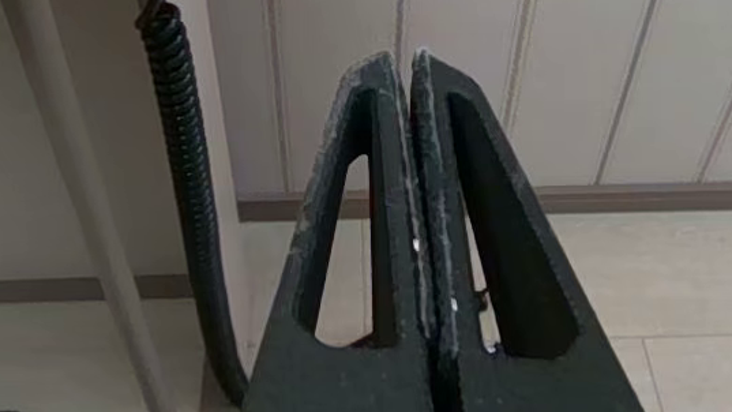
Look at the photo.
Input: Where along the depth axis is the surface at (676,62), counting from the camera? [metres] Roughly is fine.
Output: around 0.97 m
Input: Where along the depth axis is the surface at (678,203), counting from the camera? [metres] Roughly is fine.
Output: around 1.17 m
Input: Where along the depth axis is the surface at (683,259), counting from the camera? [metres] Roughly is fine.
Output: around 1.14 m
Input: Where along the depth axis is the surface at (387,2), counting from the camera? [metres] Roughly is fine.
Output: around 0.88 m
Input: Where along the depth axis is the surface at (536,150), counting from the camera? [metres] Roughly is fine.
Output: around 1.10 m
Input: Where along the depth axis is the surface at (654,242), counting from the camera? [metres] Roughly is fine.
Output: around 1.15 m
Input: need distance the surface at (676,62) to the surface at (387,2)
[metres] Roughly is fine.
Output: around 0.34 m
